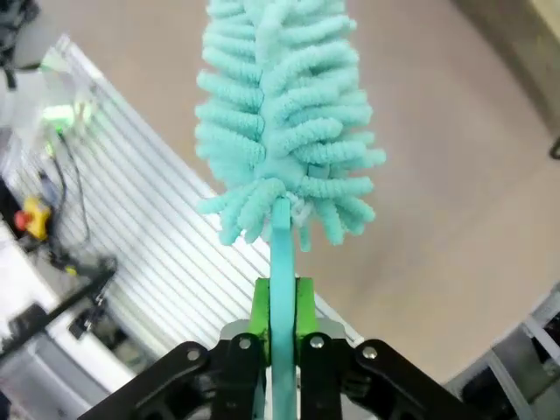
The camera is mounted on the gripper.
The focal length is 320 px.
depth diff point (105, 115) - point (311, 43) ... 479 mm
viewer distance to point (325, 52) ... 112 mm
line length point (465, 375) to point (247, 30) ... 1749 mm
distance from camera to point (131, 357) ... 691 mm
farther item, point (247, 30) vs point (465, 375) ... Point (465, 375)
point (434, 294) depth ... 450 mm
